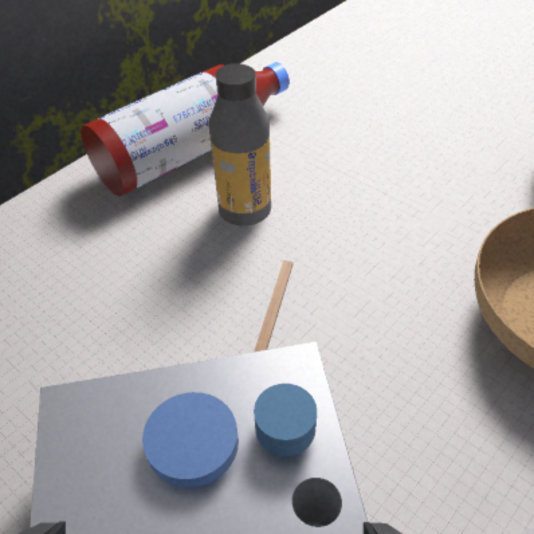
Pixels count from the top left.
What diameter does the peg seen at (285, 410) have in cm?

3

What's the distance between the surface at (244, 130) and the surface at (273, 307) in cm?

14

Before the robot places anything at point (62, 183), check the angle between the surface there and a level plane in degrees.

0

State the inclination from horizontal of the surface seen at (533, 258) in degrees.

32

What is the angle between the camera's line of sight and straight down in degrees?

43

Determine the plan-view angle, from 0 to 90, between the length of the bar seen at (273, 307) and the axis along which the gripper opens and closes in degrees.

75

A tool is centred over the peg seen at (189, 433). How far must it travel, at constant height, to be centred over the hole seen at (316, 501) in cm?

7

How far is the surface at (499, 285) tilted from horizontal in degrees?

30

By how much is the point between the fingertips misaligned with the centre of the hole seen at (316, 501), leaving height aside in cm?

6

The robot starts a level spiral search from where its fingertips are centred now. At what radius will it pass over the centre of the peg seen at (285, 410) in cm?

10

